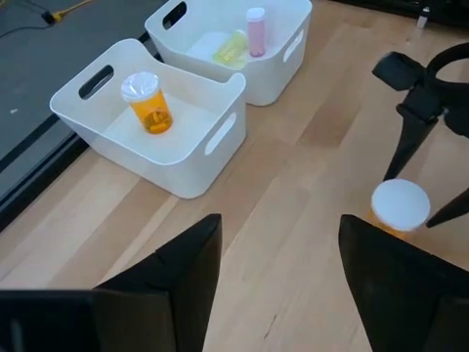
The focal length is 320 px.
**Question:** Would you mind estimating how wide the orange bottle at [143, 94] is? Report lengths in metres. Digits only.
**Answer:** 0.04

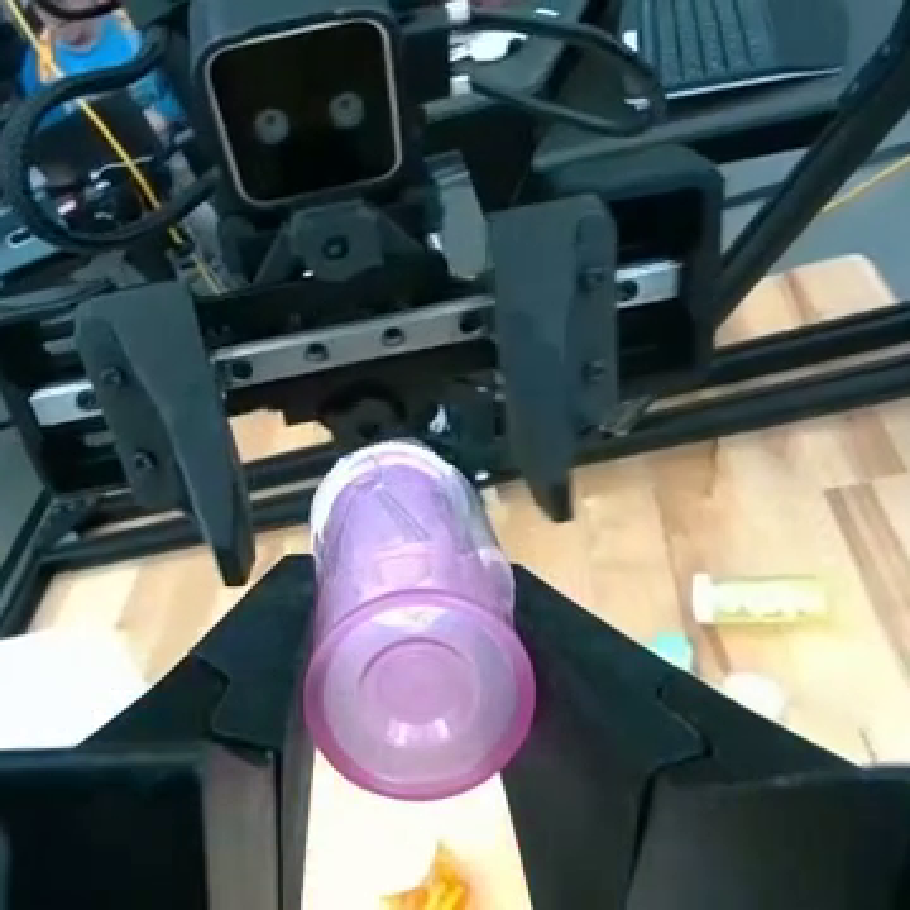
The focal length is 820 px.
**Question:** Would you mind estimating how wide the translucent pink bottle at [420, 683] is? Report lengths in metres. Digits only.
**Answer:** 0.02

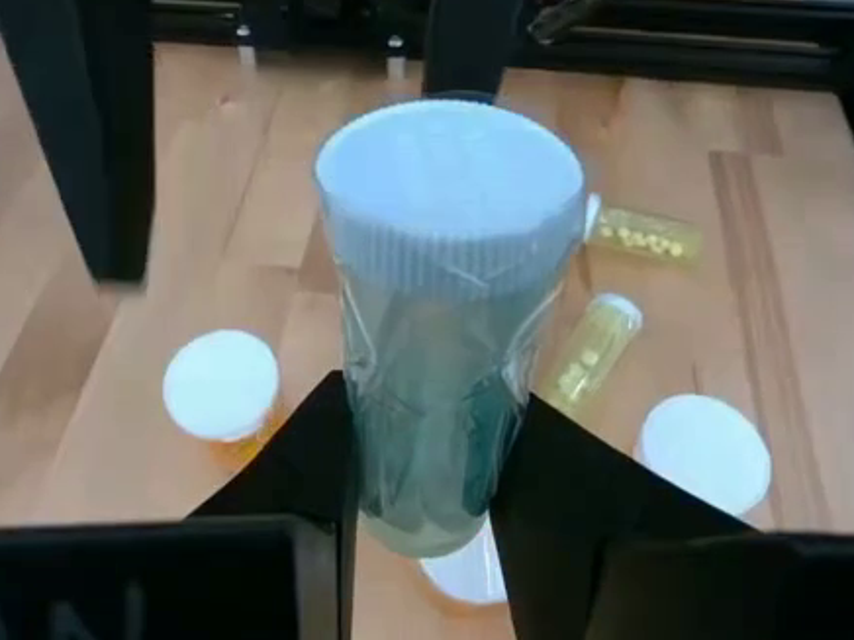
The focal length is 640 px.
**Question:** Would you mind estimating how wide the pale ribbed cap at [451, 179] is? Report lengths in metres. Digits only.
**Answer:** 0.03

